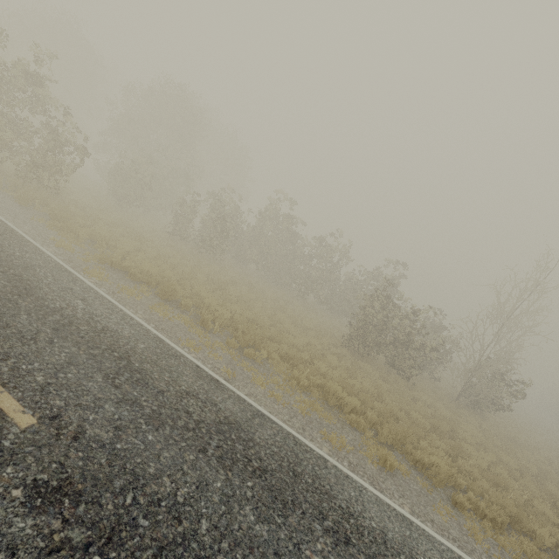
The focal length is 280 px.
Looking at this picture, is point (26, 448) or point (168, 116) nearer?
point (26, 448)

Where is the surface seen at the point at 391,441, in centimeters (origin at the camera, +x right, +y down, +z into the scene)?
(327, 471, 813)

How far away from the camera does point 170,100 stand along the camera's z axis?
24.7 m

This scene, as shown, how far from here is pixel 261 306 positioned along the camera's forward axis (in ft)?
52.4

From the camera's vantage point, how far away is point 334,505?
4762 mm

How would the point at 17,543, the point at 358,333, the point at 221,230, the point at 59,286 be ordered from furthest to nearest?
the point at 221,230 → the point at 358,333 → the point at 59,286 → the point at 17,543

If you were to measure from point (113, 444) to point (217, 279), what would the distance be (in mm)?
12020

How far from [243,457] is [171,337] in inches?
158

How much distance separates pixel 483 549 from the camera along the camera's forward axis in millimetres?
6102

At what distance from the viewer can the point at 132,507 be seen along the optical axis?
313cm

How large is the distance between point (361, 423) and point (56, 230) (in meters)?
12.7

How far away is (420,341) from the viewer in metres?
16.0

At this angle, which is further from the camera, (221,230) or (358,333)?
(221,230)

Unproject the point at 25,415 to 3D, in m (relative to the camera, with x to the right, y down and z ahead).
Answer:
(-3.14, 1.68, 3.46)

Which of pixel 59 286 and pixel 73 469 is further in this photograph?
pixel 59 286

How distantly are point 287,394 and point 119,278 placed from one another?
681cm

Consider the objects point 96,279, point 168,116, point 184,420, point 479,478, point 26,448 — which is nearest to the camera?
point 26,448

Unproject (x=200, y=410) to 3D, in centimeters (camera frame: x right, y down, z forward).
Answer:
(-148, 244, 523)

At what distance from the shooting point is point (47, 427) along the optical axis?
3.46m

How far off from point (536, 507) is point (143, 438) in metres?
11.9

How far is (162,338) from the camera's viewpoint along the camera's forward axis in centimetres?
704

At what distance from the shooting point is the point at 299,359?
10.6 meters
